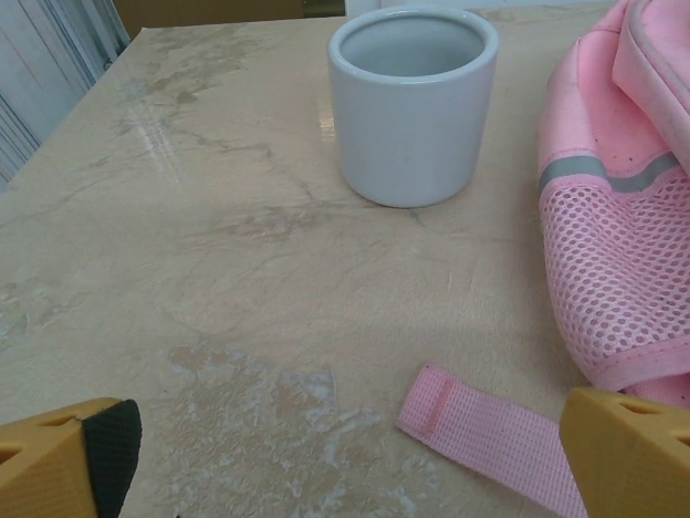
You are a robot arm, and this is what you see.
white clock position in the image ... white clock not found
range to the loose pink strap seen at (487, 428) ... 15.4 centimeters
